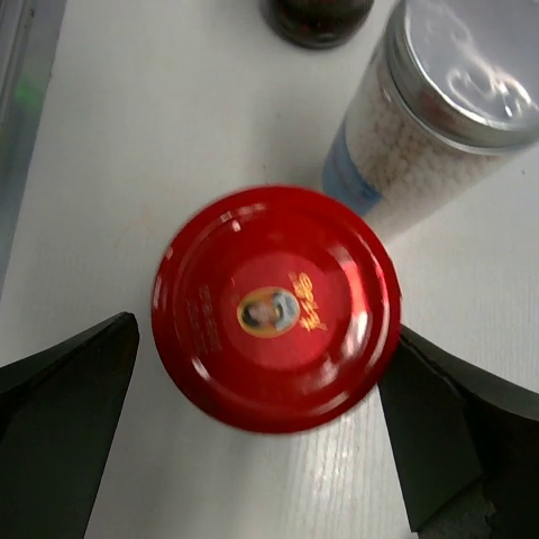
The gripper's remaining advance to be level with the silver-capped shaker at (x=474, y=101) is 0.9 in.
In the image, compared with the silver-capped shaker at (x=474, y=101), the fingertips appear lower.
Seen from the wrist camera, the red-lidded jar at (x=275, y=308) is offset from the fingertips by 0.3 in right.
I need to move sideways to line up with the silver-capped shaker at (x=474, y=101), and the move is 2.3 in right.
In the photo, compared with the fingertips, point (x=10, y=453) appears lower.
